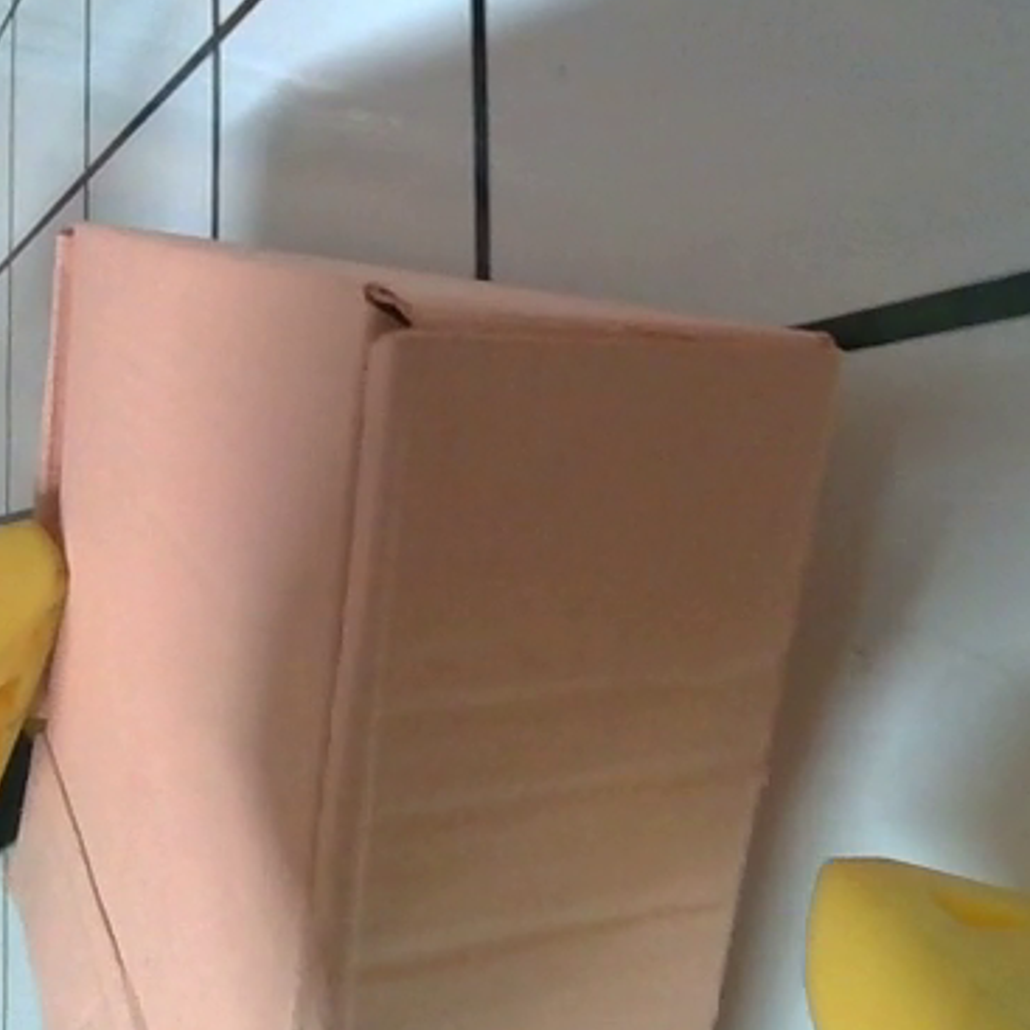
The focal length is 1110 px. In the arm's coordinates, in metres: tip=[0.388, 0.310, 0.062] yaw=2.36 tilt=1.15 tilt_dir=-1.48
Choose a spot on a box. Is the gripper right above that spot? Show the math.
Box: at (526, 731)
Where the gripper would land: (380, 926)
Error right in the picture ≈ 0.010 m
Error up in the picture ≈ 0.016 m
Picture right, in the arm's axes = (cos(yaw), sin(yaw)) = (cos(2.36), sin(2.36)) = (-0.710, 0.704)
Picture up, in the arm's axes = (-sin(yaw), cos(yaw)) = (-0.704, -0.710)
Move = error right * picture right + error up * picture up = 0.010 * (-0.710, 0.704) + 0.016 * (-0.704, -0.710) = (-0.018, -0.004) m
New position = tip + move = (0.388, 0.310) + (-0.018, -0.004) = (0.370, 0.306) m
Distance to move = sqrt((-0.018)^2 + (-0.004)^2) = 0.018 m
Lined up (within 0.02 m)? 0.018 < 0.02, so yes
